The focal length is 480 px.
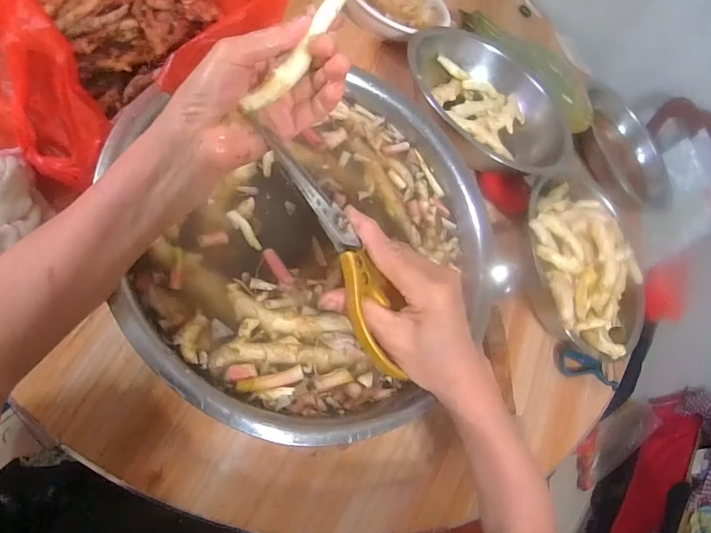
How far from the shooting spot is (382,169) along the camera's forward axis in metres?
0.47

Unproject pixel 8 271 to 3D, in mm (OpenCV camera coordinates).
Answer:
(-212, 9, 242)

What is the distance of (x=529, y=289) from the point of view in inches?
24.98

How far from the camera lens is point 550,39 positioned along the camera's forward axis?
971mm

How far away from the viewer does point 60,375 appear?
0.36 metres

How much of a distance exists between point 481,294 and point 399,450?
0.18 meters

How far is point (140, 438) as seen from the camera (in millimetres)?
372

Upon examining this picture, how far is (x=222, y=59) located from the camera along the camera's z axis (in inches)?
10.83

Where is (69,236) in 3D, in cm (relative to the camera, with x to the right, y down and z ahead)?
(-17.2, -1.5, 25.5)

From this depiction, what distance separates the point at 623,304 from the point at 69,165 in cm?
77.4

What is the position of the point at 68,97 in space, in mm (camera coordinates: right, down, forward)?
(-235, -141, 331)

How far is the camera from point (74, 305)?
10.51 inches

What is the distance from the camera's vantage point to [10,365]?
24.2 centimetres

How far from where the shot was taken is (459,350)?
337 mm
